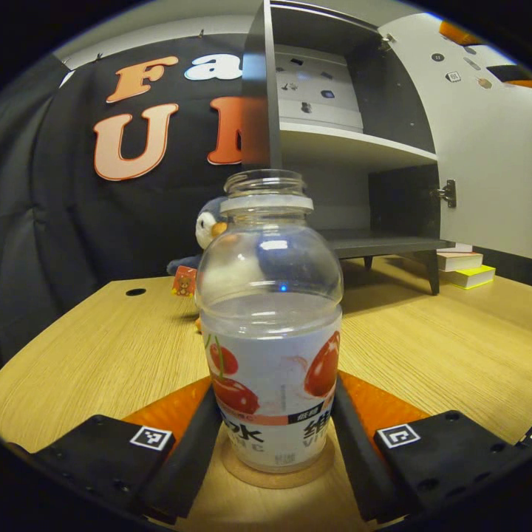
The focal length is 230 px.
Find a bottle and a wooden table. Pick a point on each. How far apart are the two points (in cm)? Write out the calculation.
Bottle: at (270, 332), depth: about 8.1 cm
Wooden table: at (97, 362), depth: about 23.8 cm
Gap in the image plane: about 28.3 cm
Depth gap = 23.8 - 8.1 = 15.7 cm
Total distance = sqrt(gap in the image plane^2 + depth gap^2) = sqrt(28.3^2 + 15.7^2) = 32.4 cm
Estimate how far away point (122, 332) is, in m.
0.334
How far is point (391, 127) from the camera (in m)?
0.454
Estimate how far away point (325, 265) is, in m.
0.093
